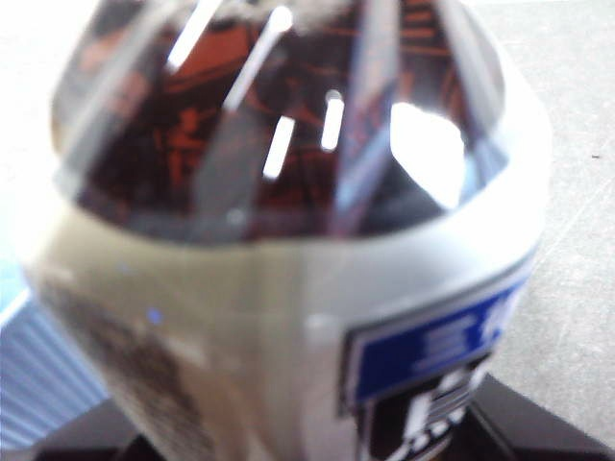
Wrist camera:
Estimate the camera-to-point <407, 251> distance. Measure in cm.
Roughly 27.0 cm.

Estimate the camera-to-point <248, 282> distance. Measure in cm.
Roughly 28.5 cm.

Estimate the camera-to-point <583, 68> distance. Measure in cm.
Roughly 38.4 cm.

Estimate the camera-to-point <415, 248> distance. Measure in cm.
Roughly 27.0 cm.

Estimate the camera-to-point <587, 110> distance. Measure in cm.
Roughly 33.8 cm.

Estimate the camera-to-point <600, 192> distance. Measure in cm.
Roughly 27.4 cm.

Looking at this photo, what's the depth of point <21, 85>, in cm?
Roughly 49.6 cm from the viewpoint.

